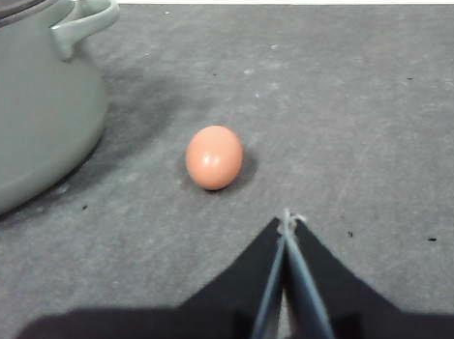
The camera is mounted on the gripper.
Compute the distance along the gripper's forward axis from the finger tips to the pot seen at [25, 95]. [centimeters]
16.4 centimeters.

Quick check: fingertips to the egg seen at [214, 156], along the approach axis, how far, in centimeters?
17.5 centimeters.

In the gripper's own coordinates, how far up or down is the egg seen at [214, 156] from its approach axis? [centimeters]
5.2 centimeters down.

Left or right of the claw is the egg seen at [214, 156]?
Left.

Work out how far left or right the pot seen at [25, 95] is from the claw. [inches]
6.8 inches left.

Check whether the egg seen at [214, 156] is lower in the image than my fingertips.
No.

